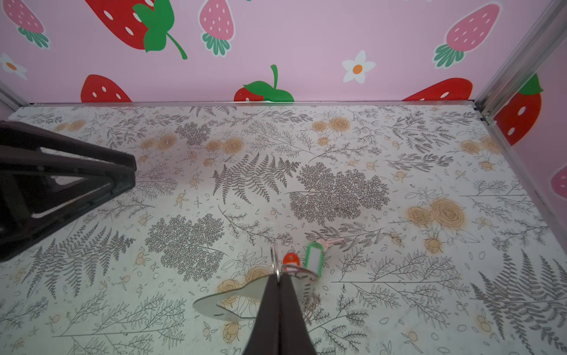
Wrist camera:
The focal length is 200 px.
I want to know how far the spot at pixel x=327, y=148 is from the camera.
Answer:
The spot at pixel x=327, y=148 appears at a camera distance of 36.9 centimeters.
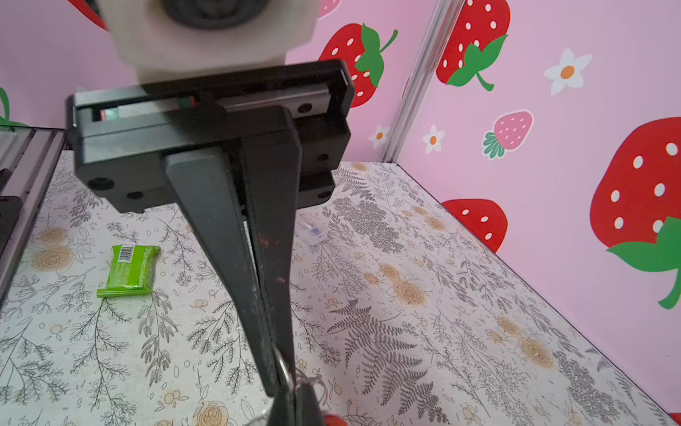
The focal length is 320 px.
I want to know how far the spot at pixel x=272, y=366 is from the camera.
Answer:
The spot at pixel x=272, y=366 appears at a camera distance of 10.0 centimeters.
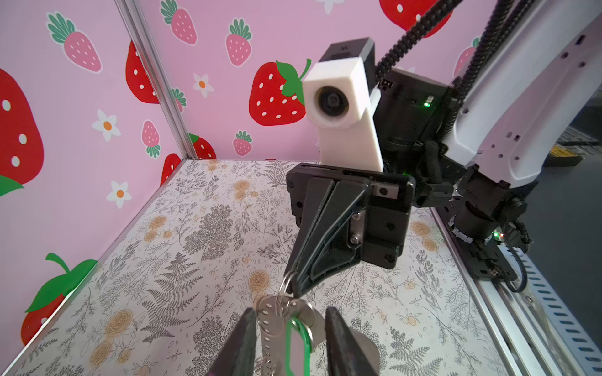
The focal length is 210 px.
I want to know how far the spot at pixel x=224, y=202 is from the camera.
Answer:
The spot at pixel x=224, y=202 appears at a camera distance of 55.2 centimeters.
